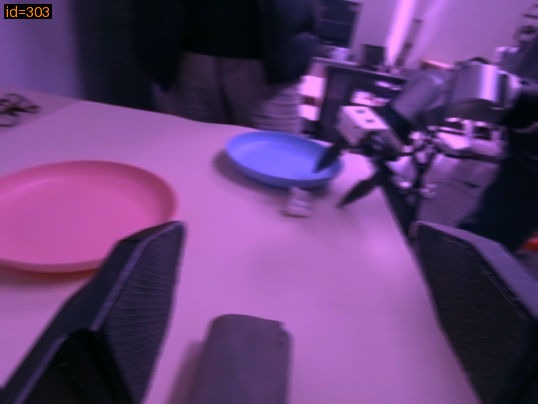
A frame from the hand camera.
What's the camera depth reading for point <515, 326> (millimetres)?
61 mm

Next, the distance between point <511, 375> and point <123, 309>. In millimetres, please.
74 mm

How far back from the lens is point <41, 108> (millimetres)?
623 mm

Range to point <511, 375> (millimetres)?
61 mm

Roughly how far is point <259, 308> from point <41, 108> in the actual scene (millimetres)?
613 mm

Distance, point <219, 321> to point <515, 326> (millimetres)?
196 mm

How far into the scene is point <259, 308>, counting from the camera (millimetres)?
283 mm

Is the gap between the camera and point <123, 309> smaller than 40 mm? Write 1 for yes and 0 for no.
0

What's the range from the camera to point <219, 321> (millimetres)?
230 mm

